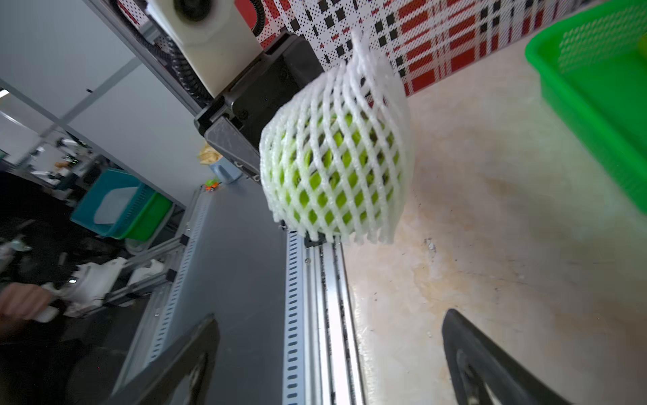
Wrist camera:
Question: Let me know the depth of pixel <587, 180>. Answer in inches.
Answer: 13.1 inches from the camera.

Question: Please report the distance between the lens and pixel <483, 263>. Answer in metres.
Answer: 0.334 metres.

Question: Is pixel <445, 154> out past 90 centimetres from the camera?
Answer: no

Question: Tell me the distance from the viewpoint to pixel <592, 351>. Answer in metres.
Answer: Depth: 0.243 metres.

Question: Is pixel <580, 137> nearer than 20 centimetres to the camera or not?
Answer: no

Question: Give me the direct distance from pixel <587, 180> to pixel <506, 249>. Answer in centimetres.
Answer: About 15.4 centimetres.

